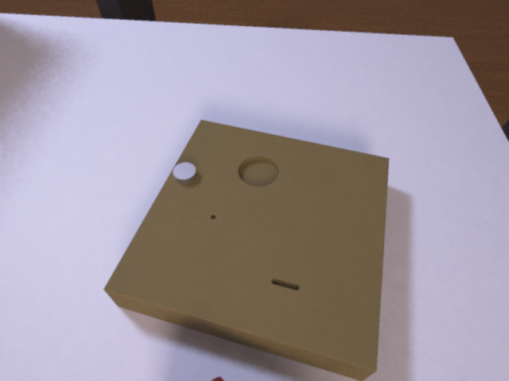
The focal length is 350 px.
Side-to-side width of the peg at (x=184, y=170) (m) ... 0.02
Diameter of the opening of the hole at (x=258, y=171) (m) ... 0.04
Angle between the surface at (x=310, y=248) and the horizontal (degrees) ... 0
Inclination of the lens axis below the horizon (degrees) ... 52
